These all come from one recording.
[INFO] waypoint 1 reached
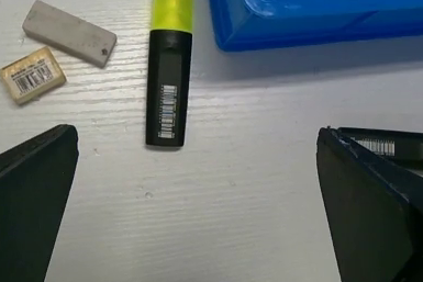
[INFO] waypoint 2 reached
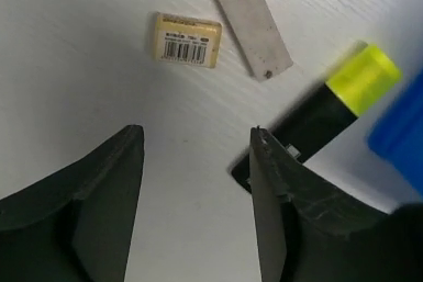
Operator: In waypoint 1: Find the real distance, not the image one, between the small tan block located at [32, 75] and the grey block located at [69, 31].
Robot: 36 millimetres
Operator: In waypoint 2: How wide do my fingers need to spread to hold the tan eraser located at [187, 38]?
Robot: 24 millimetres
